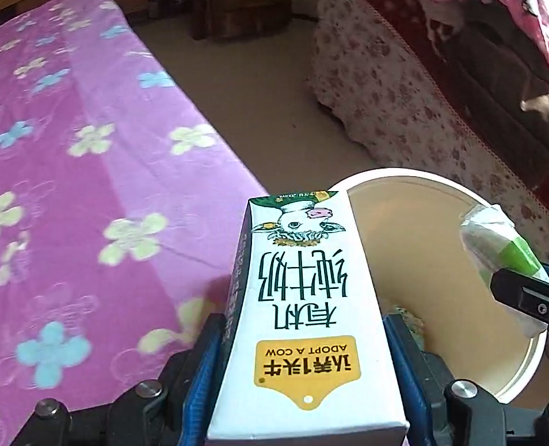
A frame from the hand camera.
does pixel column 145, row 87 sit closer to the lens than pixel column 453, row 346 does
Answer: yes
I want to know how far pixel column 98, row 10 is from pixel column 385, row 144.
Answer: ~68.5 cm
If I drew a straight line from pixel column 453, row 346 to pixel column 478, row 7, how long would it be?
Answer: Roughly 52.9 cm in a straight line.
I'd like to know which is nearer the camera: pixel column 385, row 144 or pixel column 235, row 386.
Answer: Should be pixel column 235, row 386.
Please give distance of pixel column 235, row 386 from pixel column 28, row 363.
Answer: I'd say 14.0 cm.
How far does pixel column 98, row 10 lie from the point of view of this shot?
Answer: Maybe 43.3 cm.
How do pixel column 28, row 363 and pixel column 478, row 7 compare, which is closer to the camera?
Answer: Pixel column 28, row 363, I think.
